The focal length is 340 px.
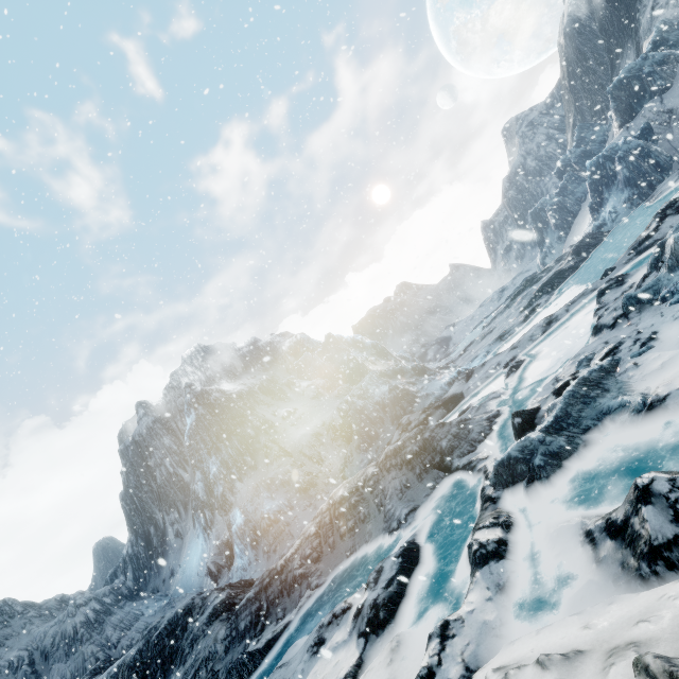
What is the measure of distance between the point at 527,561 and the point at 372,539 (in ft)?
22.4

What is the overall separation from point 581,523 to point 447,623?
2.47 meters

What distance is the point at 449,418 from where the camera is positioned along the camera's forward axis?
1836 cm

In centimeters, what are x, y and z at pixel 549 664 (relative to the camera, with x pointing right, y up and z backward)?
(193, -299, -312)

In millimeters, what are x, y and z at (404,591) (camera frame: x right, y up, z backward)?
(1360, -5253, -7078)

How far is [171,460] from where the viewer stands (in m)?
42.9

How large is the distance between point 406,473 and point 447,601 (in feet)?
19.6

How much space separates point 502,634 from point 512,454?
3.74 m

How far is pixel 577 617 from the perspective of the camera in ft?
12.9

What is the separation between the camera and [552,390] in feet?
29.5

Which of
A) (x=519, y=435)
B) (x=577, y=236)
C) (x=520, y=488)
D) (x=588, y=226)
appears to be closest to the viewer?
(x=520, y=488)

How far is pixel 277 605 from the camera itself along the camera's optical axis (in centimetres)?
1223

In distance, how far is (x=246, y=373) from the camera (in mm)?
51406

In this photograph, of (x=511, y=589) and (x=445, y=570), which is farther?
(x=445, y=570)

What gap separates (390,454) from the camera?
1369 centimetres

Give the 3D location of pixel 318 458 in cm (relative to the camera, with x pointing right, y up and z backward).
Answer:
(-166, -959, -2728)

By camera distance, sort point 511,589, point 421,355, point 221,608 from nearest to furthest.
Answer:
point 511,589 < point 221,608 < point 421,355

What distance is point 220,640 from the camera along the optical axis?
12.5 metres

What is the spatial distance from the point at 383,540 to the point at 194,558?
101 ft

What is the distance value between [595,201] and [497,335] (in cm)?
1860

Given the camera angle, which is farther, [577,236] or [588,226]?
[577,236]

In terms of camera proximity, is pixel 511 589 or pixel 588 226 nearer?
pixel 511 589

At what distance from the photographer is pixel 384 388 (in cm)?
2844
